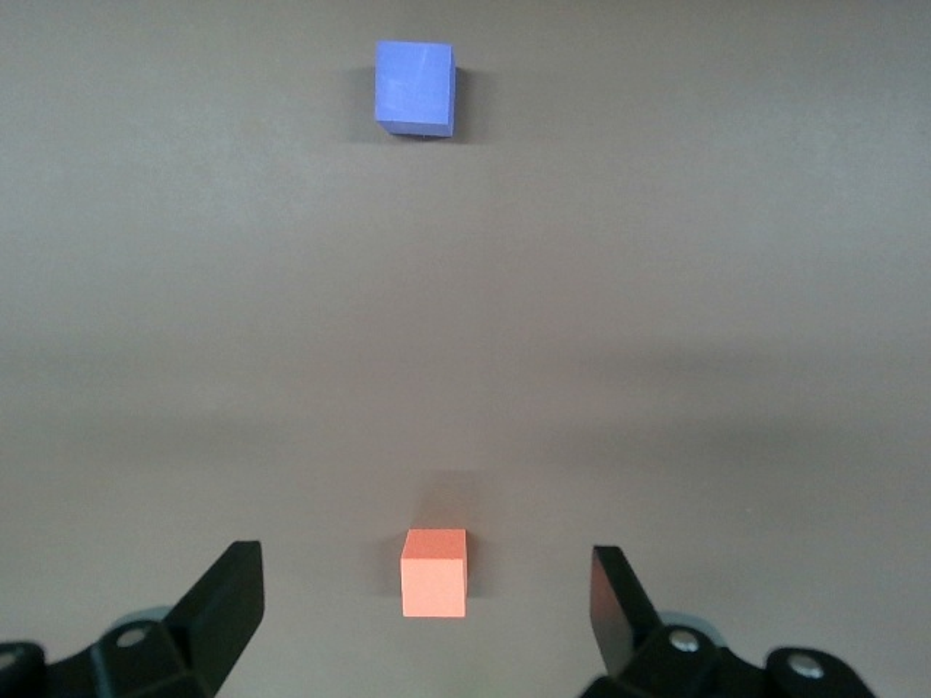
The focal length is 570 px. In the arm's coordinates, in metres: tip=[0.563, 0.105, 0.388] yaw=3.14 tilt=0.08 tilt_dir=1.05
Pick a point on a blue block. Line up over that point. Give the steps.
Blue block: pixel (415, 73)
Going straight down, the gripper lands at: (469, 340)
Error right in the picture ≈ -0.038 m
Error up in the picture ≈ 0.226 m
Picture right, in the arm's axes = (cos(yaw), sin(yaw)) = (cos(3.14), sin(3.14)) = (-1.000, 0.002)
Picture up, in the arm's axes = (-sin(yaw), cos(yaw)) = (-0.002, -1.000)
Move = error right · picture right + error up · picture up = -0.038 · (-1.000, 0.002) + 0.226 · (-0.002, -1.000) = (0.038, -0.226) m
Target = tip + move = (0.563, 0.105) + (0.038, -0.226) = (0.601, -0.121) m
Distance to move = √(0.038² + (-0.226)²) = 0.229 m
Already lined up (within 0.02 m)? 0.229 ≥ 0.02, so no
